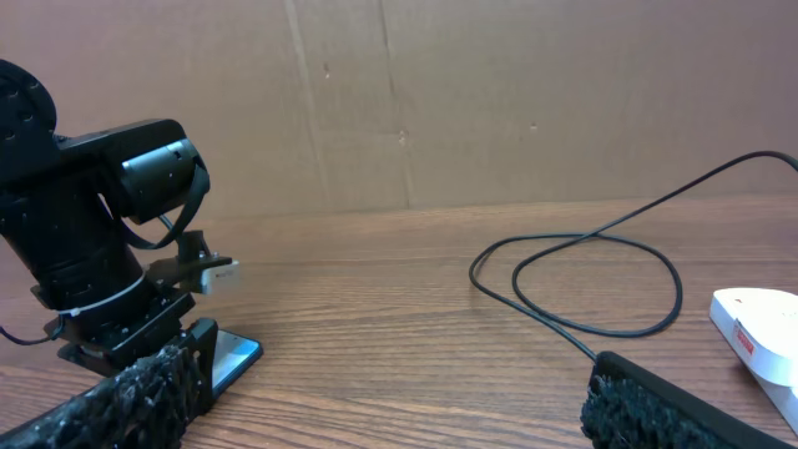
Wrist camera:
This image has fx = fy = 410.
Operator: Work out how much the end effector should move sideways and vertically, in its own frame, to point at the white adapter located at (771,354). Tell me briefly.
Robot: You'd move 23.0 cm to the right and 10.5 cm down.
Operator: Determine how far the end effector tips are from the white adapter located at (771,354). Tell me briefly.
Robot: I estimate 28.1 cm.
